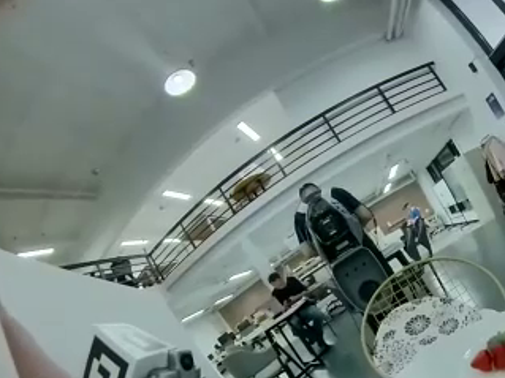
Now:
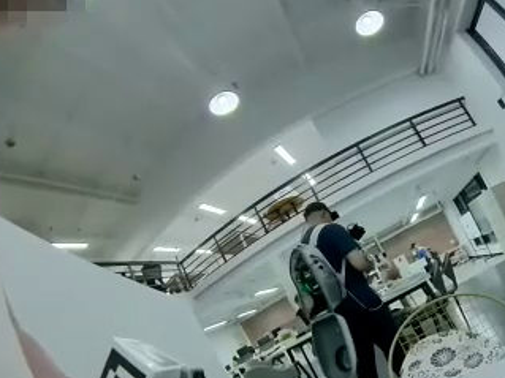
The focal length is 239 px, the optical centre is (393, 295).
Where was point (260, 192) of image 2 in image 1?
[224, 172]
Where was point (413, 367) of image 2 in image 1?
[388, 337]
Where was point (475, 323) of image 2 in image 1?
[449, 288]
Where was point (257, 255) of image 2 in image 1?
[226, 238]
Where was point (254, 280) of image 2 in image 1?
[226, 265]
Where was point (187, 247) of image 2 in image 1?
[155, 238]
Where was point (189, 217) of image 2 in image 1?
[153, 206]
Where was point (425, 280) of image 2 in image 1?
[399, 249]
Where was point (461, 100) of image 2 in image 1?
[430, 65]
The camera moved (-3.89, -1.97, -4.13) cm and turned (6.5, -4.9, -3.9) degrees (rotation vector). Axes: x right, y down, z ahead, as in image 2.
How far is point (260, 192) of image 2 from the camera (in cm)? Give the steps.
Same point in image 1: (224, 172)
Lens distortion: too large to triangulate
Depth ≈ 474.2 cm
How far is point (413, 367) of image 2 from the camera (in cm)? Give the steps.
Same point in image 1: (388, 337)
Lens distortion: small
Without the rotation = (388, 337) rotated by (-6.5, 4.9, 3.9) degrees = (405, 366)
Shift in x = 405 - 413 = -8 px, too small to triangulate
Depth ≈ 92.5 cm
